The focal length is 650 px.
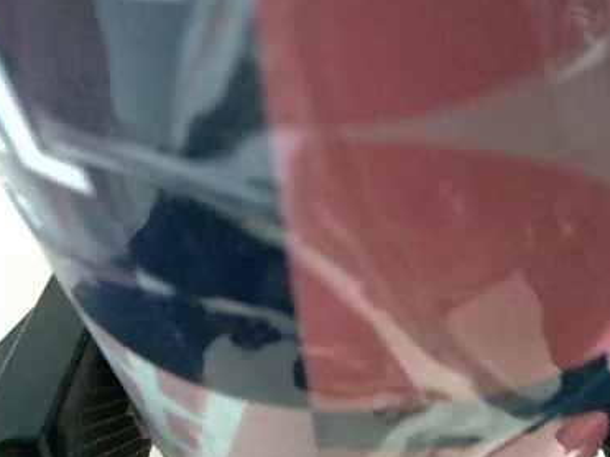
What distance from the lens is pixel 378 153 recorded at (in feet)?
0.140

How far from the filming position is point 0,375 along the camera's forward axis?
0.066 m

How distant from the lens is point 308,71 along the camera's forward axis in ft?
0.128

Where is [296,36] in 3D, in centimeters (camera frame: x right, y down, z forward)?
(0.0, -1.2, 3.8)

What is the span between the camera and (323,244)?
0.162 feet

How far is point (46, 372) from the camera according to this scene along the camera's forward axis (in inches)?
2.60

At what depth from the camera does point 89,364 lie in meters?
0.067

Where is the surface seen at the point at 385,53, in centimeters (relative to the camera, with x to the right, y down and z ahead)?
(0.5, -1.1, 3.8)

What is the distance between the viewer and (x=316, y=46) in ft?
0.124

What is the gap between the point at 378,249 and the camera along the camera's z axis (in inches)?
1.94

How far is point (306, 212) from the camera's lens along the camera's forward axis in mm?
47

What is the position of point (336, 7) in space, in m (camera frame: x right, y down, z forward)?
(0.002, -0.013, 0.036)
